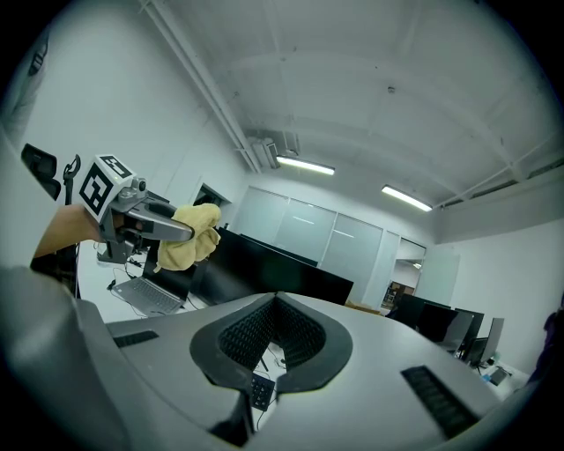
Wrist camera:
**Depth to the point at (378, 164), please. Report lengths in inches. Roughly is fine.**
around 99in

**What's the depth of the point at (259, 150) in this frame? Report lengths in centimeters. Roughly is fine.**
around 282cm

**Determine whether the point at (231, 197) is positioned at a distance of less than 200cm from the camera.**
no

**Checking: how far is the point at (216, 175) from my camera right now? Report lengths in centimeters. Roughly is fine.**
around 261cm

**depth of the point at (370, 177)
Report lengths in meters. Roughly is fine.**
around 2.88m

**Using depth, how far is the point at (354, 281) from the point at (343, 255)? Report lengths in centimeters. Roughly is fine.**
around 63cm

